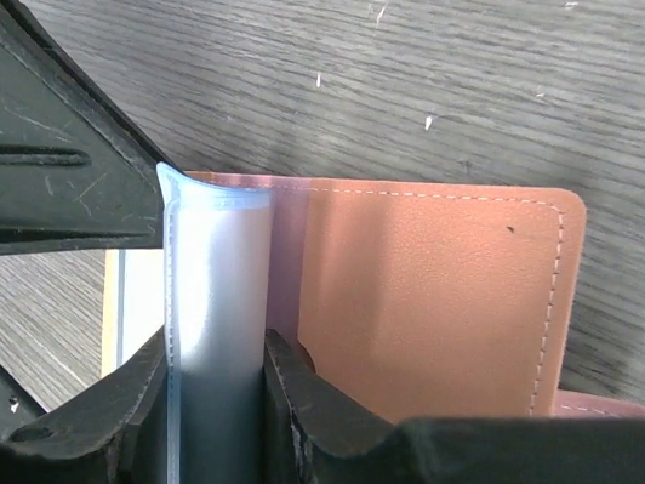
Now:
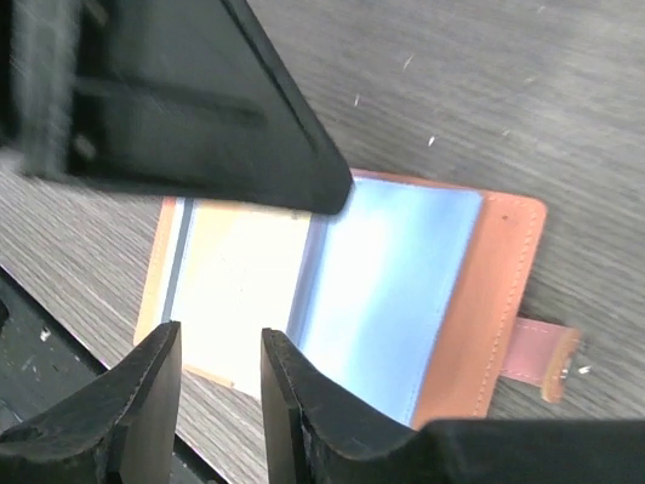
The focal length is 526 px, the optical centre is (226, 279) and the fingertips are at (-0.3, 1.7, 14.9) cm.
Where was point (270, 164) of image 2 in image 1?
[108, 205]
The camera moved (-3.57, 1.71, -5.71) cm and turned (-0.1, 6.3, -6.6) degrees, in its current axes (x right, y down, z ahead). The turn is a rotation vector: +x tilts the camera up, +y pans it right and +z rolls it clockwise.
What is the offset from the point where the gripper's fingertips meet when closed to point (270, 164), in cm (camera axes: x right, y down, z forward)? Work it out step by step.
Same point in image 1: (108, 205)
Lens distortion: small
Corrected for the turn = (108, 205) rotated by (0.1, -6.3, 6.6) degrees = (55, 185)
Disparity in x = 55 - 270 = -215 px
Pixels from centre = 55 - 226 = -171 px
Depth = (focal length * move right - pixels from centre * move ahead) / disparity = (526 * (-3.57) - (-171) * (-5.71)) / (-215) = (-1877.82 - 976.41) / (-215) = -2854.23 / (-215) = 13.3 cm
Right of the camera = (x - centre x) * depth / focal length = (270 - 226) * 13.3 / 526 = 1.1 cm
Down from the camera = (y - centre y) * depth / focal length = (164 - 279) * 13.3 / 526 = -2.9 cm
Offset = (right, down, depth) - fingertips = (1.1, -2.9, 13.3) - (-0.3, 1.7, 14.9) = (1.4, -4.6, -1.6) cm
Would the fingertips close on that exact spot? no
